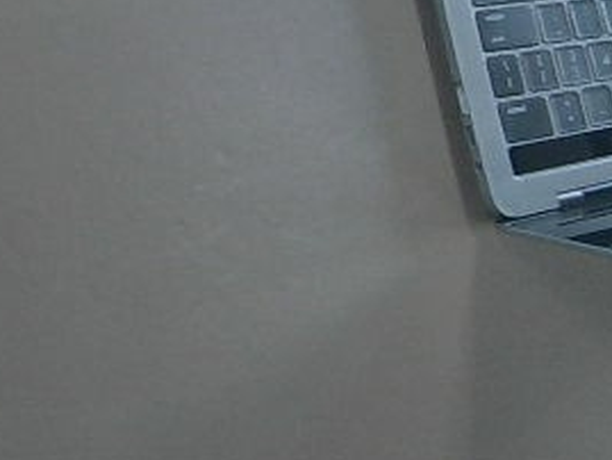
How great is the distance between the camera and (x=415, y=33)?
417 millimetres

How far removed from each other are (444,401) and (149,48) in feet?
0.55

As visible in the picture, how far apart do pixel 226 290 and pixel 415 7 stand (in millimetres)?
142

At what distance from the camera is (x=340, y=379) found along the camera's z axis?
378 millimetres

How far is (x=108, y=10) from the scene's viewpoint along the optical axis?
34.4cm

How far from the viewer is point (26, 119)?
32.4 cm

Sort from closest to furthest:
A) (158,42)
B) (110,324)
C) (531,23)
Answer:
(110,324), (158,42), (531,23)

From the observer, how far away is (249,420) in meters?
0.36

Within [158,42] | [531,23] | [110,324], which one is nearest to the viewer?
[110,324]

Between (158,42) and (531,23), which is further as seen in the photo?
(531,23)

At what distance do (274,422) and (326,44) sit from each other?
137 millimetres

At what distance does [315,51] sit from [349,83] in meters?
0.02

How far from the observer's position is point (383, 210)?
39.7cm

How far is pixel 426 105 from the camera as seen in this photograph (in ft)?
1.36

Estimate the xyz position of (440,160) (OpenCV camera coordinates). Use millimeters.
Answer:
(51, -27, 416)

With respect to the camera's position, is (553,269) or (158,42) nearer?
(158,42)

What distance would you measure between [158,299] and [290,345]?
0.05 meters

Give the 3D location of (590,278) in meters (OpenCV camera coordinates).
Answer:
(0.113, 0.019, 0.451)

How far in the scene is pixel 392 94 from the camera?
1.336 ft

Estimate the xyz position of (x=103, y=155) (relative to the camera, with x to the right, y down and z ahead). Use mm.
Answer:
(-65, -24, 337)

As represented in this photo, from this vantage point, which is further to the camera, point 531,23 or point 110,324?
point 531,23

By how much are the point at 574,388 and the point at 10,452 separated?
22.9 cm

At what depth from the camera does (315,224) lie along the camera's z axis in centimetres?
38.0
